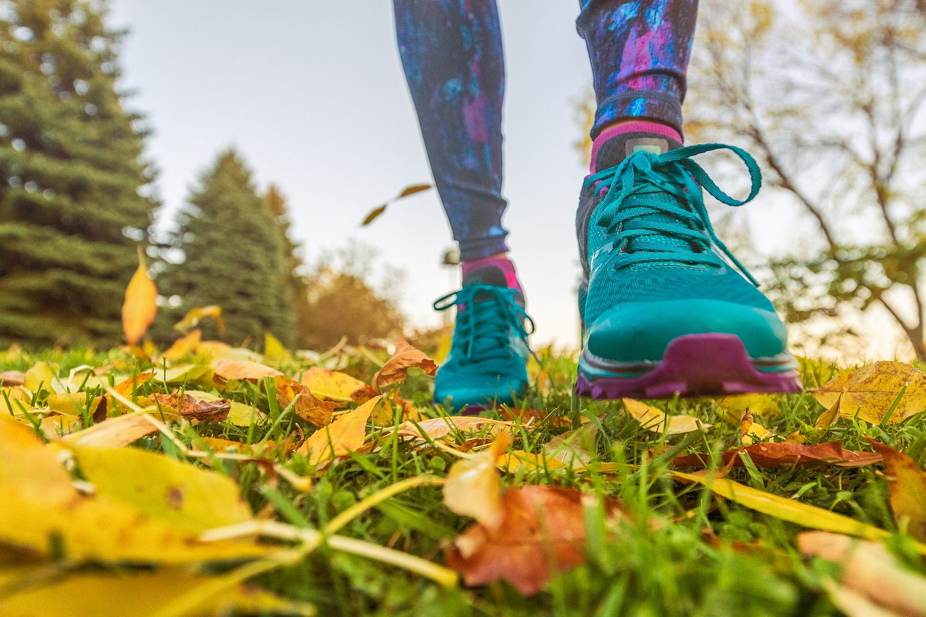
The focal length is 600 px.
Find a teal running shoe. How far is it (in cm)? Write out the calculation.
Location: (671, 288)
Opposite edges: (626, 158), (709, 393)
Apparent size = √((709 − 626)² + (393 − 158)²) = 249 px
Physical size ≈ 12.7 cm
Depth = focal length × physical size / apparent size = 600 × 12.7 / 249 = 30.6 cm
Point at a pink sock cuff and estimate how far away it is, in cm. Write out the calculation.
Location: (632, 129)
Opposite edges: (592, 141), (674, 129)
Apparent size = √((674 − 592)² + (141 − 129)²) = 83 px
Physical size ≈ 5.1 cm
Depth = focal length × physical size / apparent size = 600 × 5.1 / 83 = 36.9 cm
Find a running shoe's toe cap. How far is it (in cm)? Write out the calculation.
Location: (682, 321)
Opposite edges: (587, 334), (783, 325)
Apparent size = √((783 − 587)² + (334 − 325)²) = 196 px
Physical size ≈ 9.4 cm
Depth = focal length × physical size / apparent size = 600 × 9.4 / 196 = 28.8 cm
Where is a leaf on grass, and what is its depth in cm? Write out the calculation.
Location: (782, 506)
Opposite edges: (671, 473), (886, 536)
Apparent size = √((886 − 671)² + (536 − 473)²) = 224 px
Physical size ≈ 7.7 cm
Depth = focal length × physical size / apparent size = 600 × 7.7 / 224 = 20.6 cm
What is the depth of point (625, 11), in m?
0.372
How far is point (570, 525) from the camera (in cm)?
19.2
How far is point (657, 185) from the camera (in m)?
0.347
